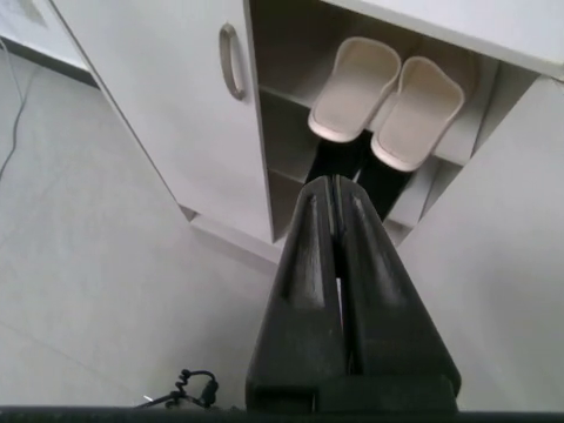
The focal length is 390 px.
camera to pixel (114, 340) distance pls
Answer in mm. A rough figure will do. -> 956
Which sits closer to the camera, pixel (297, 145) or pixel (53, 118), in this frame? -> pixel (297, 145)
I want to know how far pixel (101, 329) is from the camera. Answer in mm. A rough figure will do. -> 967
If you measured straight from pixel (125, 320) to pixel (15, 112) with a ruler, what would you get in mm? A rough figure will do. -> 763
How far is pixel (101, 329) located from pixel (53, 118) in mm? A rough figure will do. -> 664
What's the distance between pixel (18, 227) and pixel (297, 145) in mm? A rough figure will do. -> 829
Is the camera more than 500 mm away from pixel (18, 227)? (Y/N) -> Y
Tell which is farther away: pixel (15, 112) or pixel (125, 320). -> pixel (15, 112)
